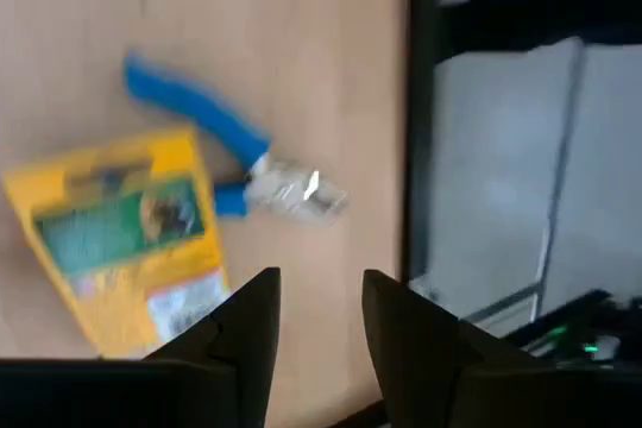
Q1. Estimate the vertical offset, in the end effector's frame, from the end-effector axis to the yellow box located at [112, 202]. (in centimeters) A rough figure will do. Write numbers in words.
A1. up by one centimetre

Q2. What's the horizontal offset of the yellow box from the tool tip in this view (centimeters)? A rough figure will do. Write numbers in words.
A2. left by eight centimetres

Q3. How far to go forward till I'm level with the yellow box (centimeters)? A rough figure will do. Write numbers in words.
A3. five centimetres

